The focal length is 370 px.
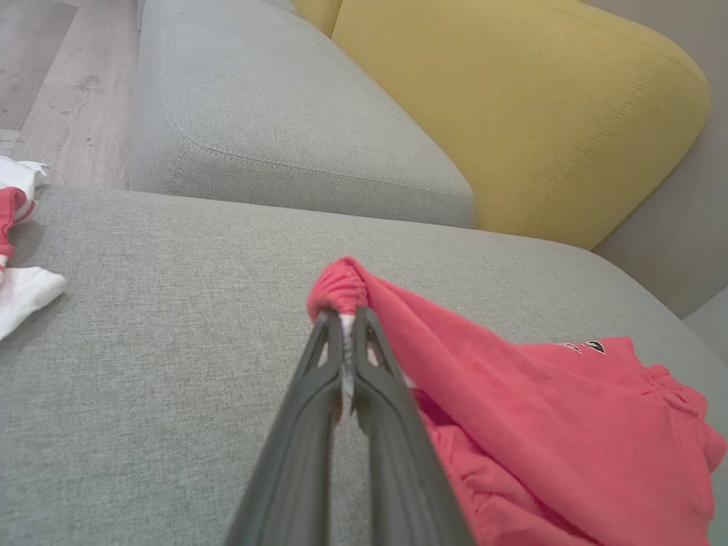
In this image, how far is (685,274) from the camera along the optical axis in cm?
76.0

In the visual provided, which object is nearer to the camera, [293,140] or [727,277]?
[293,140]

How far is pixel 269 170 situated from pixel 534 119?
505 mm

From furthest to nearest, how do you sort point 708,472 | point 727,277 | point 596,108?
point 727,277
point 596,108
point 708,472

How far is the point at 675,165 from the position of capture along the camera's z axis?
74.4 cm

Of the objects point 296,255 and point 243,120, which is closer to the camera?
point 296,255

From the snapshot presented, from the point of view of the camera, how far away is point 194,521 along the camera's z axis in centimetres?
13.5

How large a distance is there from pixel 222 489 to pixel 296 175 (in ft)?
1.39

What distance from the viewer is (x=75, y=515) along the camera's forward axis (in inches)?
4.76

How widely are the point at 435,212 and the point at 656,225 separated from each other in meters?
0.52

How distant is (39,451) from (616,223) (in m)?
0.98

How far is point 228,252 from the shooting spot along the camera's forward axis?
0.852ft

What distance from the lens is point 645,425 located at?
0.24 meters

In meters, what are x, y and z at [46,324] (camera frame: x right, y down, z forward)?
(-0.153, 0.024, 0.167)

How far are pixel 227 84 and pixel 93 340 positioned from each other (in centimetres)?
50.7

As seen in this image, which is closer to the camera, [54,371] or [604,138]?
[54,371]

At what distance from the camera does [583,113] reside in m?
0.63

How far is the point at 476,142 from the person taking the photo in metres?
0.80

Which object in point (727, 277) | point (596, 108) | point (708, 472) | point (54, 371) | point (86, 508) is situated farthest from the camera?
point (727, 277)

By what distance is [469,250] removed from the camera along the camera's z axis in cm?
41.5

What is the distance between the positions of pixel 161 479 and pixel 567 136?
2.425ft

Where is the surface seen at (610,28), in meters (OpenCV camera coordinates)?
(0.409, -0.407, 0.632)

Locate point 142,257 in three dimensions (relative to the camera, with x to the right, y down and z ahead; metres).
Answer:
(-0.138, -0.010, 0.225)
